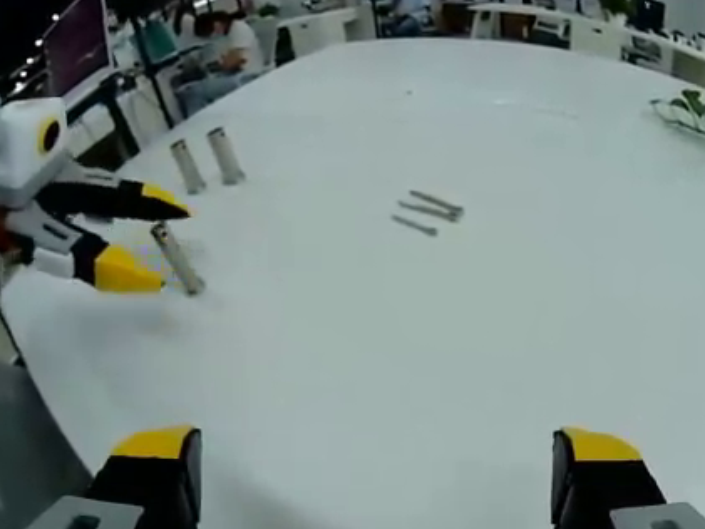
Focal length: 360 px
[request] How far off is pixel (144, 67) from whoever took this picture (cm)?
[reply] 145.6
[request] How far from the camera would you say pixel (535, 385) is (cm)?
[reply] 15.6
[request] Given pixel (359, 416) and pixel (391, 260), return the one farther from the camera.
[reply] pixel (391, 260)
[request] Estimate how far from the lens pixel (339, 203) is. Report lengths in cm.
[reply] 30.2
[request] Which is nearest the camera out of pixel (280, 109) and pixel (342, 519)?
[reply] pixel (342, 519)
